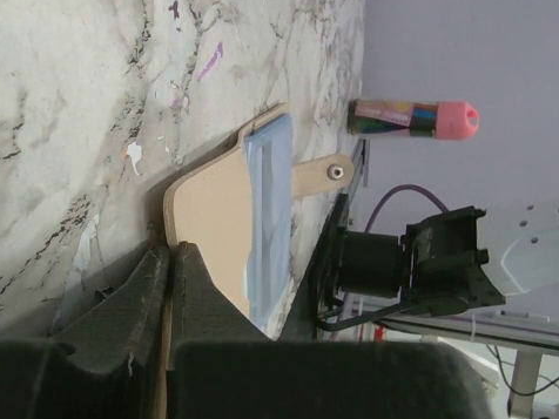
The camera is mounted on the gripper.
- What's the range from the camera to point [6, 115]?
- 3.3 in
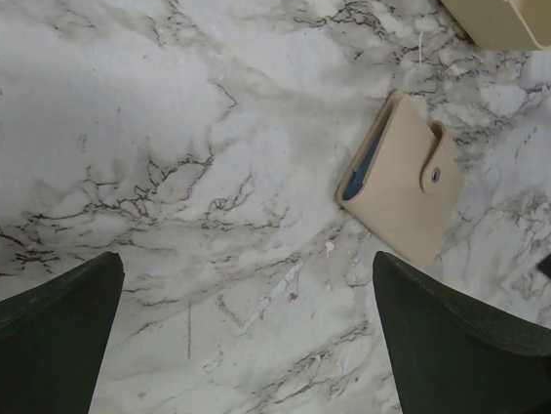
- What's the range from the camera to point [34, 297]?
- 3.9 in
